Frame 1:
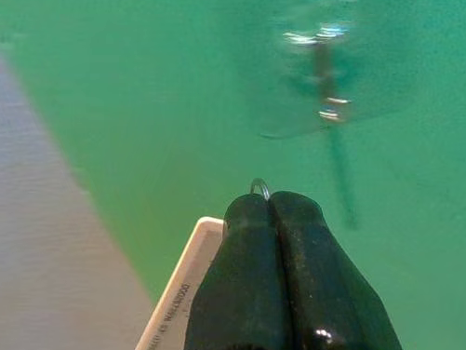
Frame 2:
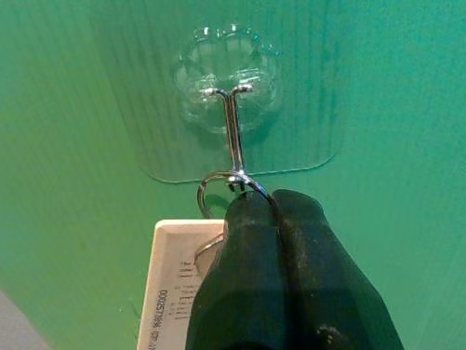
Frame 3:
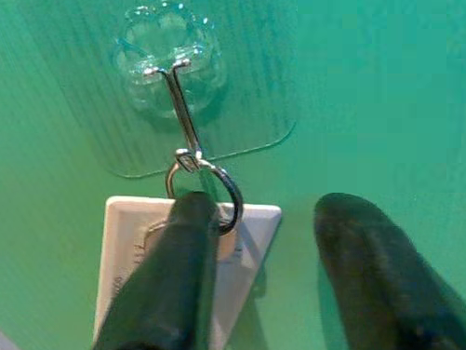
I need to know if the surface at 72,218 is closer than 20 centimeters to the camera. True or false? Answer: True.
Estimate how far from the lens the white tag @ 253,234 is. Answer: 12 centimeters.
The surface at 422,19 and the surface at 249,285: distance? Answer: 10 centimeters.
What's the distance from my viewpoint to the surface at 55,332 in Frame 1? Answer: 24 centimeters.
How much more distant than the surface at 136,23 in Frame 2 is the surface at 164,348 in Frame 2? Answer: 4 centimeters.
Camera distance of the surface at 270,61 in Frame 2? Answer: 10 centimeters.
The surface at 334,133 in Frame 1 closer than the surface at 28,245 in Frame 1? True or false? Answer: True.
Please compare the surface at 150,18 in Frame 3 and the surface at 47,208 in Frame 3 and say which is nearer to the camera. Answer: The surface at 150,18 in Frame 3.
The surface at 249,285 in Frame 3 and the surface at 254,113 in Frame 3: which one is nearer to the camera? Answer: The surface at 254,113 in Frame 3.
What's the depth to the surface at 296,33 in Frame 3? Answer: 10 centimeters.
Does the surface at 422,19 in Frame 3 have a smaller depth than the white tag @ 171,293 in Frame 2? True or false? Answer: True.
